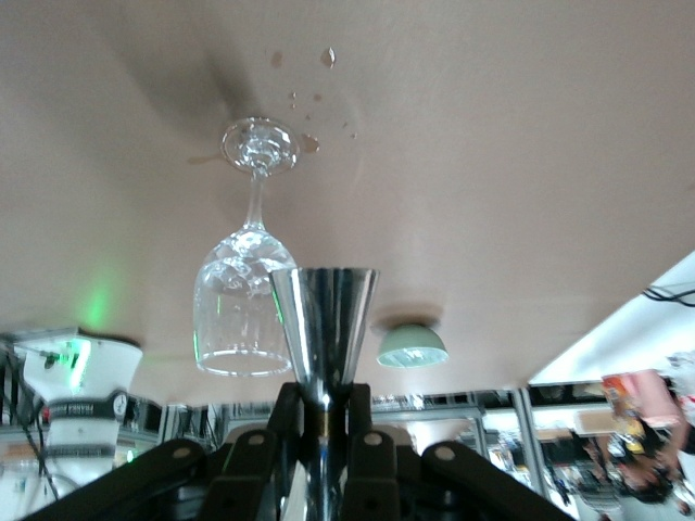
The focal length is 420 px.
depth of the surface at [214, 110]: 0.336 metres.
lens-to-surface at [186, 395] distance: 1.265 metres.
estimated depth of the surface at [532, 194]: 0.453 metres.
the surface at [563, 357] range from camera: 1.102 metres.
camera depth of the surface at [525, 492]: 0.096 metres.
nearest pick (the surface at [647, 304], the surface at [349, 498]): The surface at [349, 498].
3D distance between the surface at [532, 194] and the surface at [525, 492]: 0.410 metres.
